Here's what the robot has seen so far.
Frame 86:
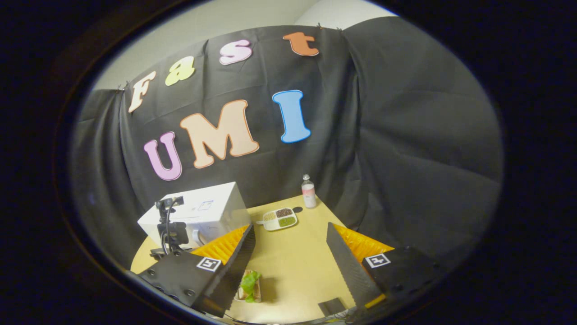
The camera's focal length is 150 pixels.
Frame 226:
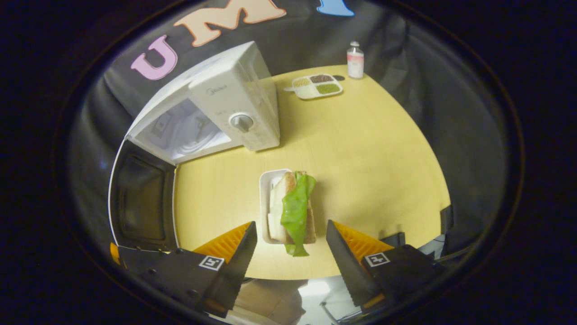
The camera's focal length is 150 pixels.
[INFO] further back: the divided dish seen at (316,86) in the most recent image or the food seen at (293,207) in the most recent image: The divided dish.
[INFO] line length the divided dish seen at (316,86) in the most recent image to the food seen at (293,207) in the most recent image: 0.45 meters.
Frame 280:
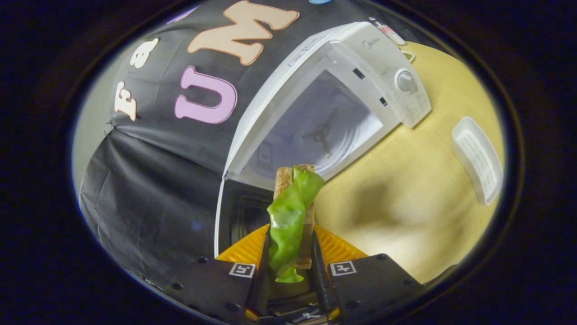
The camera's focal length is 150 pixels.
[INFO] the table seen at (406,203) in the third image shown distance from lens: 0.19 meters.
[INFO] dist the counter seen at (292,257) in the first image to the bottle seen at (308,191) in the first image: 0.35 meters.
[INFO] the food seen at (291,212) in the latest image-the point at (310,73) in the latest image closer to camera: The food seen at (291,212) in the latest image.
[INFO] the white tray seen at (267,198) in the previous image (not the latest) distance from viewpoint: 0.29 meters.
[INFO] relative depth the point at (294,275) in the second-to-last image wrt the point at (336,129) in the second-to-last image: -0.12 meters.
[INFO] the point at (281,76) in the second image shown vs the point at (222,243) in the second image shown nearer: The point at (222,243) in the second image shown.
